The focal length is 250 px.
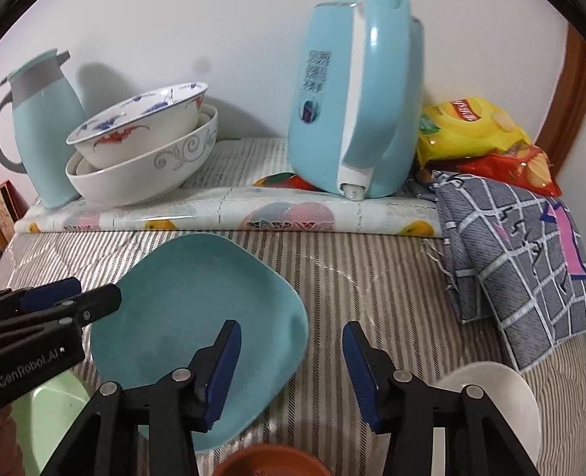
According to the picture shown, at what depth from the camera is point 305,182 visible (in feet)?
0.92

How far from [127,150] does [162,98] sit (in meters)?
0.16

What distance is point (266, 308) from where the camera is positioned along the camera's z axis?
16.8cm

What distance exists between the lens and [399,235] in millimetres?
229

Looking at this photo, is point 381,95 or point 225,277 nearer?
point 381,95

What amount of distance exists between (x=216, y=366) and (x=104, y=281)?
0.639 feet

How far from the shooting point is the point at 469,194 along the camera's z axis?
0.584ft

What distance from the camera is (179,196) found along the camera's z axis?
0.25 metres

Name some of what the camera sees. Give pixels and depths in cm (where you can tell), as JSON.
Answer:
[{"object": "green plate", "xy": [48, 415]}, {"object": "checked cloth", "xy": [525, 261]}, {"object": "white plate", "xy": [515, 407]}, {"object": "teal plate", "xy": [196, 310], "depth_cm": 17.4}]

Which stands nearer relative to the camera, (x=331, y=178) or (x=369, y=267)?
(x=369, y=267)

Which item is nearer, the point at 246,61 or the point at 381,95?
the point at 381,95

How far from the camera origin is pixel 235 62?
0.28 m

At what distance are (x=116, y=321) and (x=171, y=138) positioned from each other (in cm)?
17.7

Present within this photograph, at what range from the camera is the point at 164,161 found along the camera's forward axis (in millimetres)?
201

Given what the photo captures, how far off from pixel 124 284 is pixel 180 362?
0.07 m

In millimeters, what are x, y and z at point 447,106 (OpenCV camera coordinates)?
(209, -186, 267)

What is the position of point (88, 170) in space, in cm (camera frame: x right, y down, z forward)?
(-21.1, -7.6, 19.5)

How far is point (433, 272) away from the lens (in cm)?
20.9
